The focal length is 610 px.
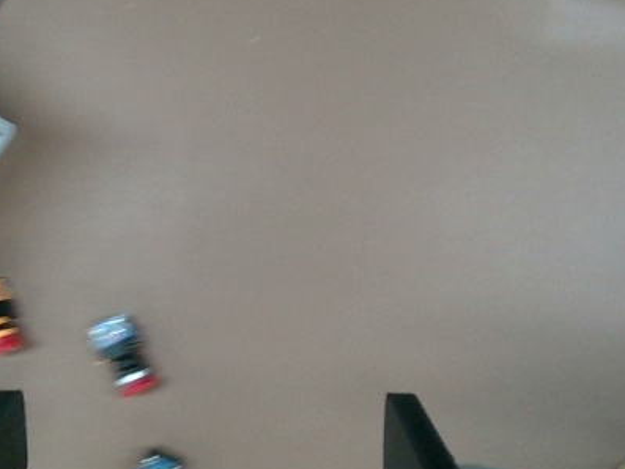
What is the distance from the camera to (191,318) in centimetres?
62.2

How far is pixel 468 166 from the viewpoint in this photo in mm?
643

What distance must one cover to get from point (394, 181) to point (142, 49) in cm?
29.9

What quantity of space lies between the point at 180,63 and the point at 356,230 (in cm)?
25.4

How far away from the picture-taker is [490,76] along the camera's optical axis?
64.6 cm

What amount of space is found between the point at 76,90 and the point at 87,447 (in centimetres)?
37.2

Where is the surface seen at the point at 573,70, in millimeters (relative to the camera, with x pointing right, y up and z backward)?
(268, 171, -651)

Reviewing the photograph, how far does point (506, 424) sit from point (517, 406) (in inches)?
0.80

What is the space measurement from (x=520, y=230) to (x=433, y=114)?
0.147 metres

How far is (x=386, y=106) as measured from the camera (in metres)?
0.639

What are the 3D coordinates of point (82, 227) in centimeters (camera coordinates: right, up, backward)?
(-24.0, 0.7, -61.7)

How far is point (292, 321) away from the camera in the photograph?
629 millimetres

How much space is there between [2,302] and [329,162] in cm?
36.6

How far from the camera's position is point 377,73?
2.094 ft

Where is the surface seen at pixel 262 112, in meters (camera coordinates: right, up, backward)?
(-0.053, 0.128, -0.630)

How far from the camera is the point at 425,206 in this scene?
0.640 meters

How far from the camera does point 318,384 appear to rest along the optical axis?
24.78 inches

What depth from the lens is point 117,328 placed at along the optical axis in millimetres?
592
